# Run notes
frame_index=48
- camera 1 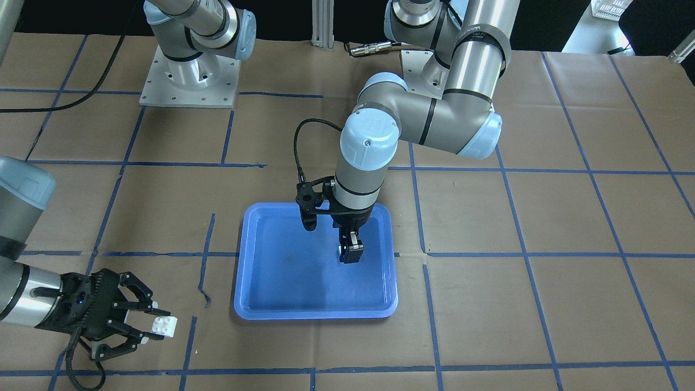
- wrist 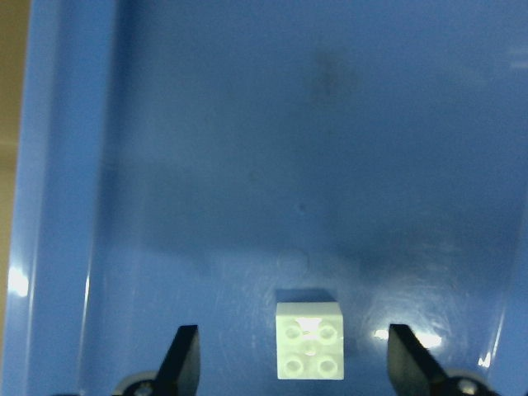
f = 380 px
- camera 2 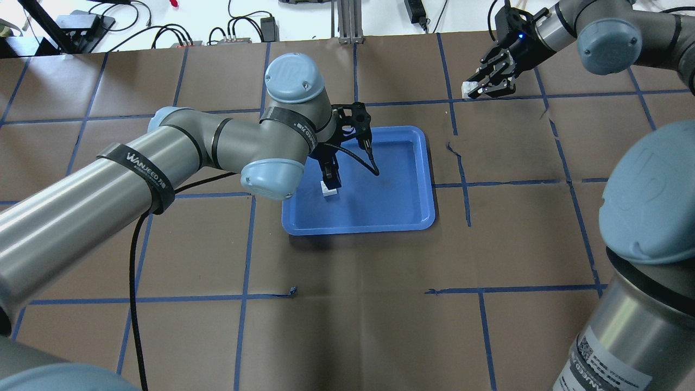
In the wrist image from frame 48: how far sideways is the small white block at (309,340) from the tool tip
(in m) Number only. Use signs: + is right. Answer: 0.009
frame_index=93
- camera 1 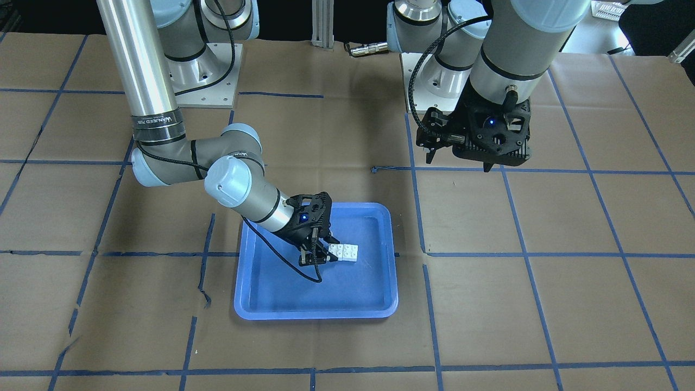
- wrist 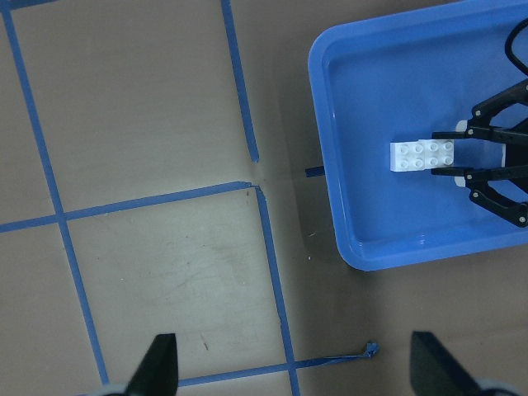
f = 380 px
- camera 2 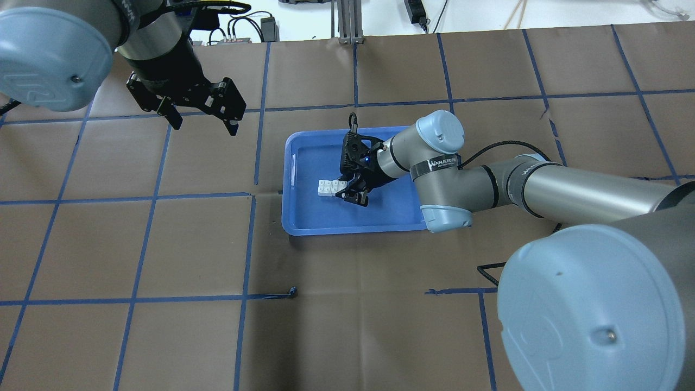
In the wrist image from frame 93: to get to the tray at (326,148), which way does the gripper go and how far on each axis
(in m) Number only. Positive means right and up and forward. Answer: (0.050, 0.083, 0.260)
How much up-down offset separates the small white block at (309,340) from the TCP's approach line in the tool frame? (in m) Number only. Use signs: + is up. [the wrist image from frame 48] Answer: -0.015
